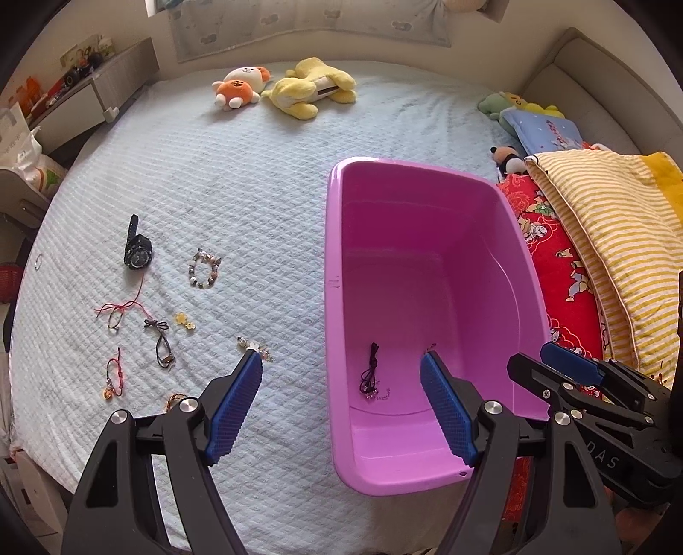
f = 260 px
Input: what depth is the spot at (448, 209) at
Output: About 36.2 centimetres.
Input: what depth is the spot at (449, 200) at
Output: About 34.5 centimetres.
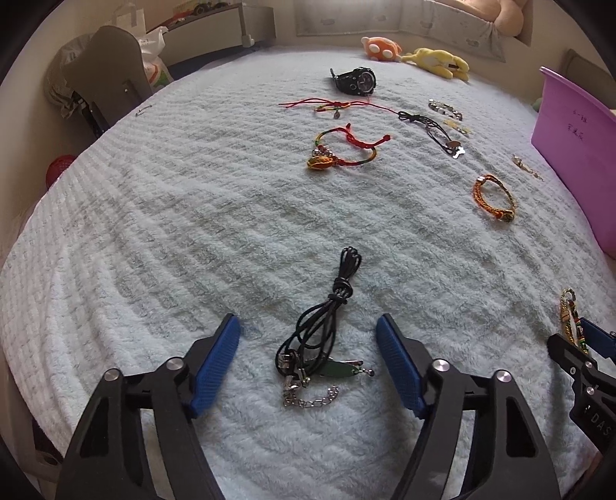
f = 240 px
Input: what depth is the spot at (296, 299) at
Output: About 11.9 centimetres.
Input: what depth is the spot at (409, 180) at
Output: About 17.1 centimetres.
